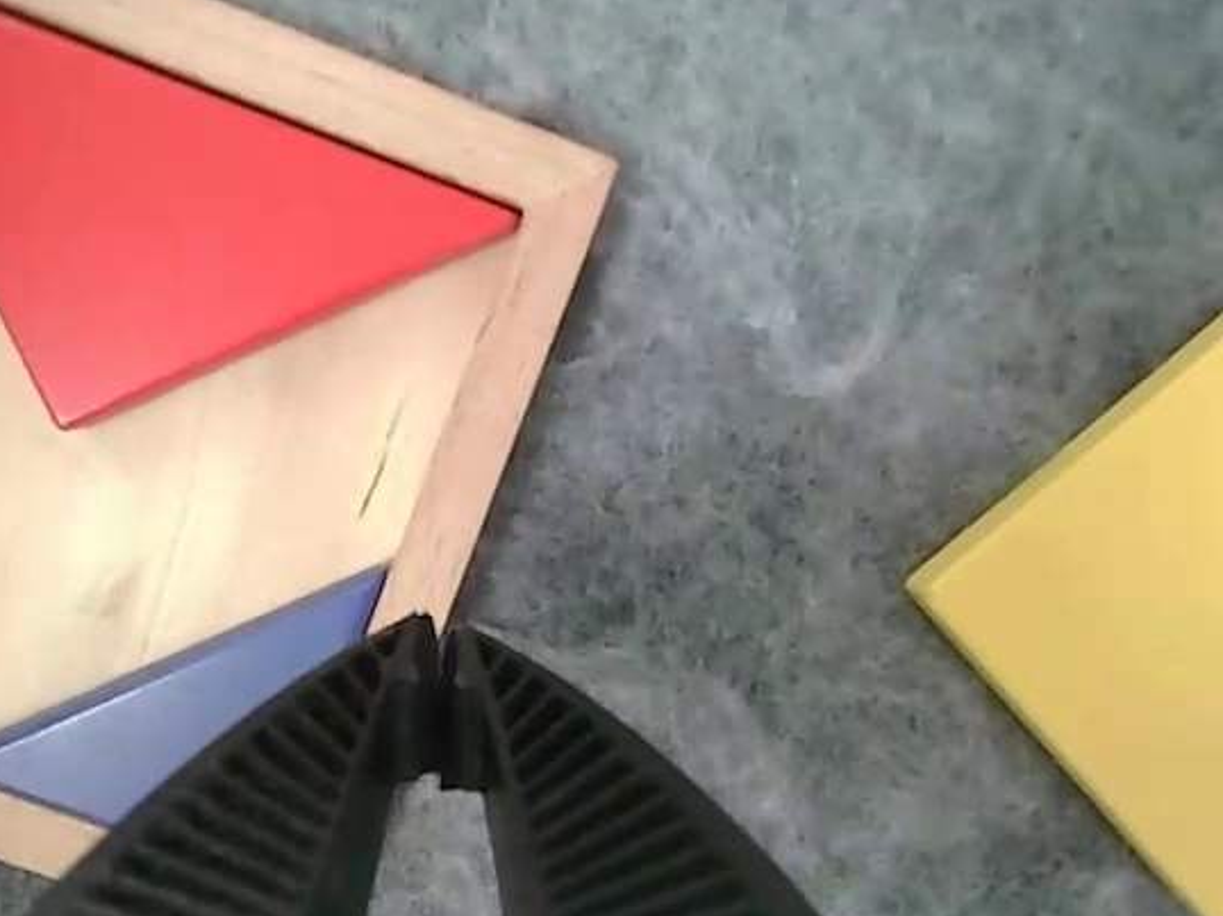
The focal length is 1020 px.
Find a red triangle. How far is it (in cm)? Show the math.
Position in the image: (155, 226)
Endpoints: (48, 407), (174, 81)
Span in the image = sqrt((174 - 48)^2 + (407 - 81)^2) = 350 px
Real span ≈ 4.8 cm
Depth = focal length * real span / span in the image = 1020 * 4.8 / 350 = 14.0 cm
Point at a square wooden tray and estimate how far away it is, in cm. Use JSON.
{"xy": [37, 558], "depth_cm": 15.1}
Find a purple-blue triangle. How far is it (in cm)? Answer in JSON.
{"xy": [89, 760], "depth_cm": 15.0}
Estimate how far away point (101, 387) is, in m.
0.142
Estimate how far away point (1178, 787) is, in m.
0.149
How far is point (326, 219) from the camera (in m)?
0.140
